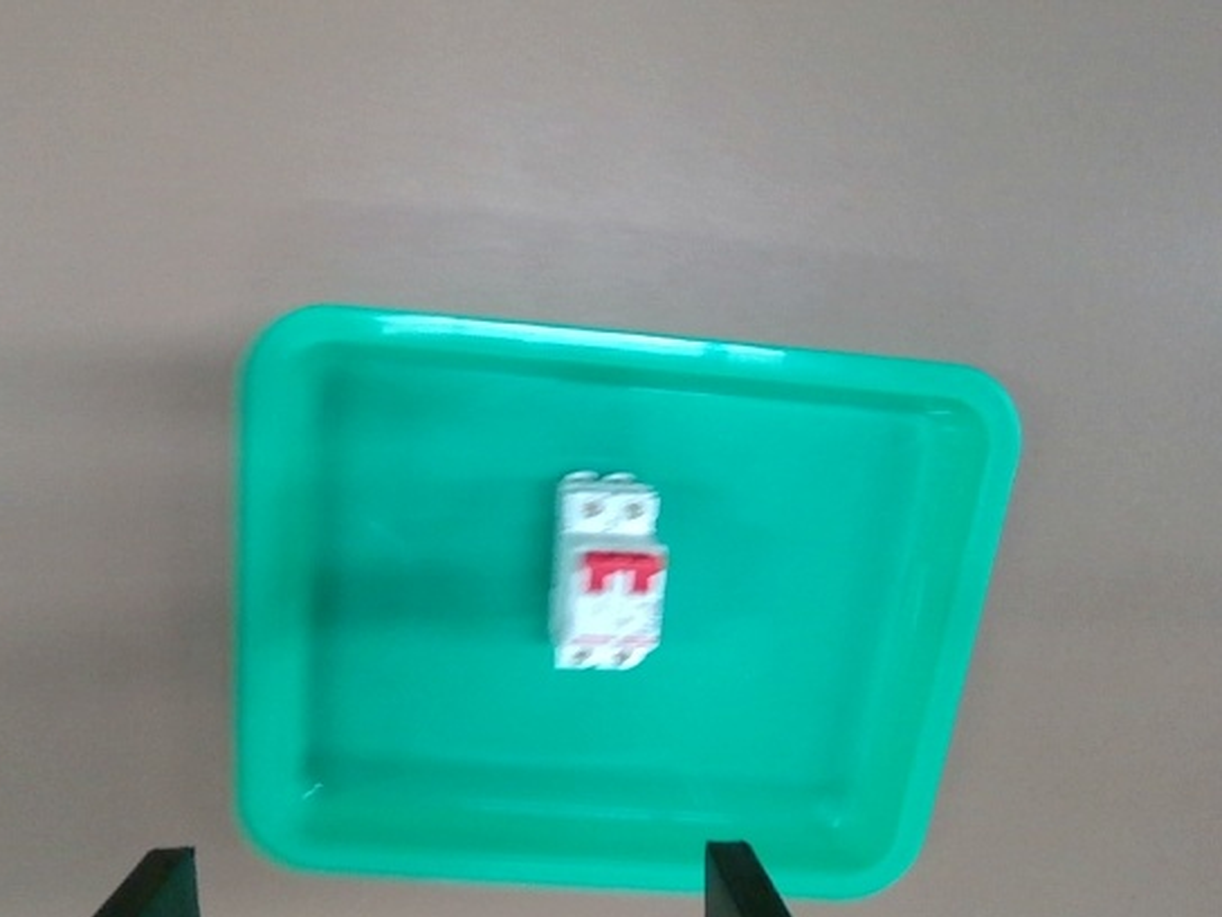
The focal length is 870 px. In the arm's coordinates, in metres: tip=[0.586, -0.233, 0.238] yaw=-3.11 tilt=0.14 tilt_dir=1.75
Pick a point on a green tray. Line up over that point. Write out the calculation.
Green tray: at (416, 740)
Going straight down, the gripper lands at: (468, 541)
Error right in the image ≈ -0.026 m
Error up in the image ≈ -0.099 m
Image right, in the arm's axes = (cos(yaw), sin(yaw)) = (cos(-3.11), sin(-3.11)) = (-1.000, -0.032)
Image up, in the arm's axes = (-sin(yaw), cos(yaw)) = (0.032, -1.000)
Move = error right × image right + error up × image up = -0.026 × (-1.000, -0.032) + (-0.099) × (0.032, -1.000) = (0.023, 0.100) m
Goal = tip + move = (0.586, -0.233) + (0.023, 0.100) = (0.609, -0.133) m
Length of the move = √(0.023² + 0.100²) = 0.103 m
Lined up before moving (within 0.02 m)? 0.103 ≥ 0.02, so no
